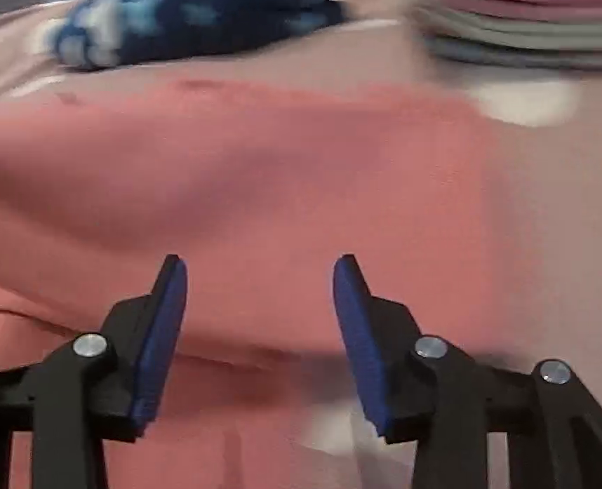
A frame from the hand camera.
Which would the camera see as farther away: the spot at [441, 386] or the spot at [341, 380]?
Between the spot at [341, 380] and the spot at [441, 386], the one that lies farther from the camera is the spot at [341, 380].
How far away does the spot at [380, 228] sit from the point where this was shot?
The camera is separated from the spot at [380, 228] by 19.3 cm.
Between the spot at [243, 65] and the spot at [493, 280], which is at greater depth?
Of the two, the spot at [243, 65] and the spot at [493, 280], the farther is the spot at [243, 65].
